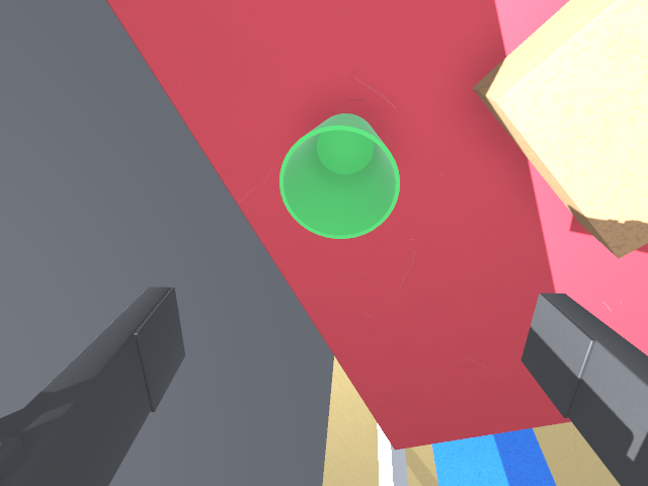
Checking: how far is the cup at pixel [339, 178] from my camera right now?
0.35 metres
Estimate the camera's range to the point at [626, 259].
0.38 metres
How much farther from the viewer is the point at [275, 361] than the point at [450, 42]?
0.33 metres
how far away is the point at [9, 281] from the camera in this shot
0.29 metres
